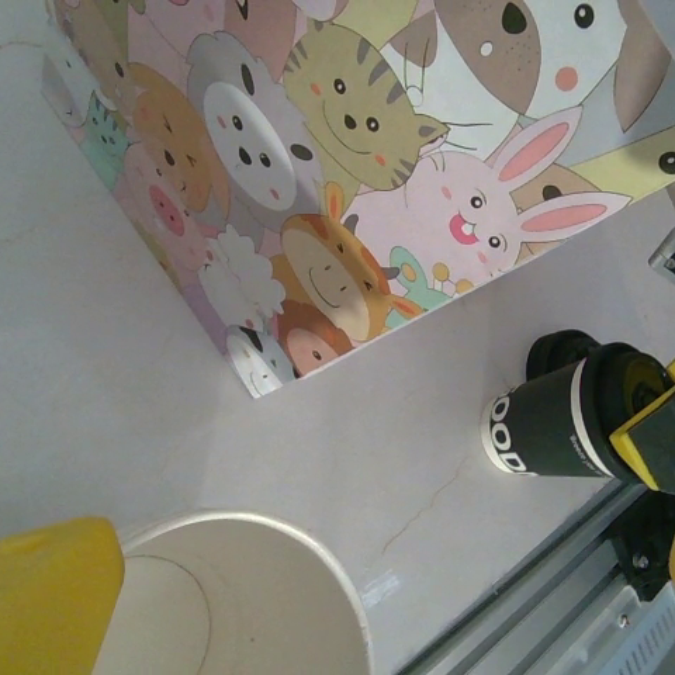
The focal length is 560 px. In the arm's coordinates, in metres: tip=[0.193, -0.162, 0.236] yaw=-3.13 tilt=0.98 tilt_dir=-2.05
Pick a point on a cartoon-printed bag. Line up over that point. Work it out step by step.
Cartoon-printed bag: pixel (326, 165)
Spot straight below the gripper: (220, 546)
Error right in the picture ~ 0.011 m
Error up in the picture ~ 0.118 m
Picture right, in the arm's axes = (cos(yaw), sin(yaw)) = (cos(-3.13), sin(-3.13)) = (-1.000, -0.012)
Picture up, in the arm's axes = (-sin(yaw), cos(yaw)) = (0.012, -1.000)
Move = error right * picture right + error up * picture up = 0.011 * (-1.000, -0.012) + 0.118 * (0.012, -1.000) = (-0.010, -0.118) m
Target = tip + move = (0.193, -0.162) + (-0.010, -0.118) = (0.183, -0.280) m
Distance to move = sqrt((-0.010)**2 + (-0.118)**2) = 0.118 m
Lined up to begin with (within 0.02 m)? 0.118 >= 0.02, so no
